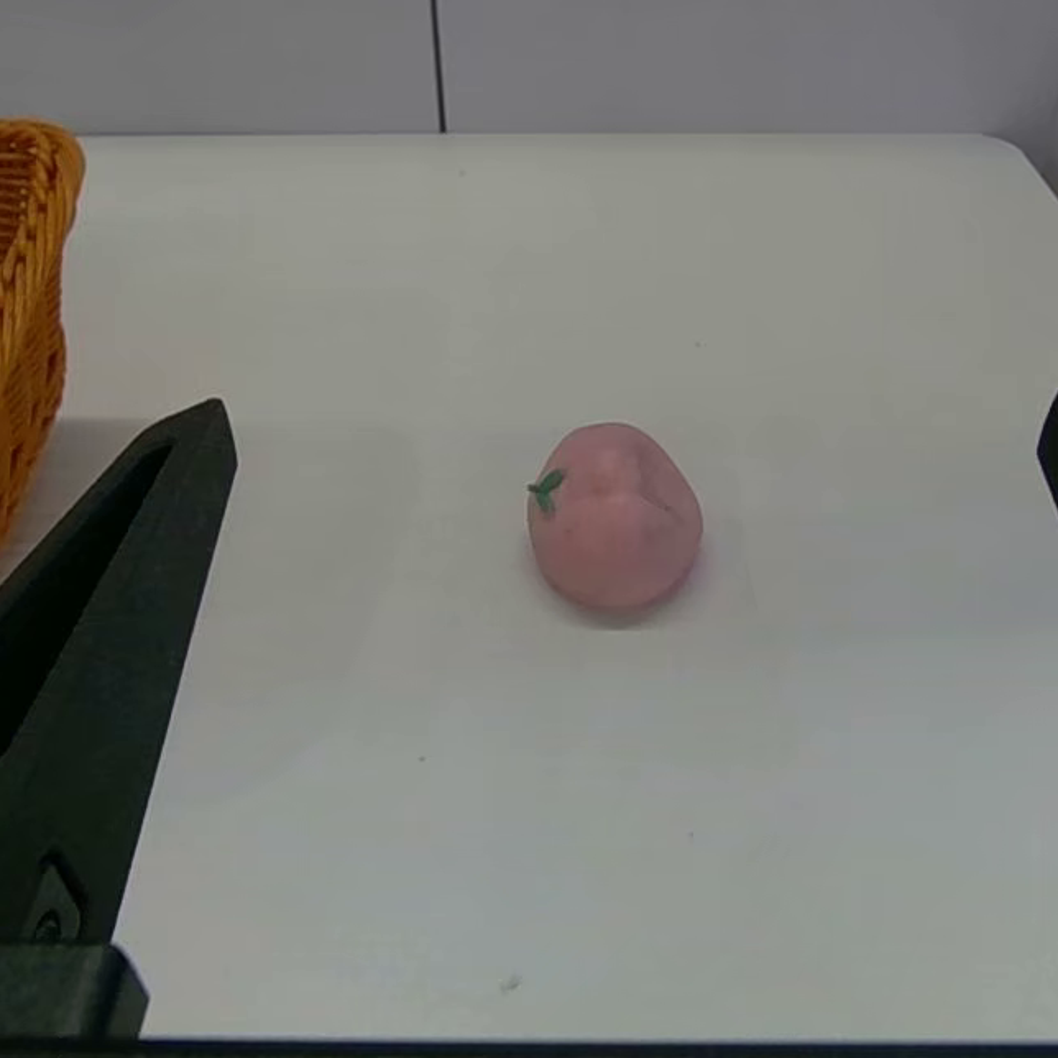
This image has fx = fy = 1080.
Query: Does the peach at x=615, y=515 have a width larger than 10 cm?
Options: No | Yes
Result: No
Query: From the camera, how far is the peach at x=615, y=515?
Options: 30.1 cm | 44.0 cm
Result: 44.0 cm
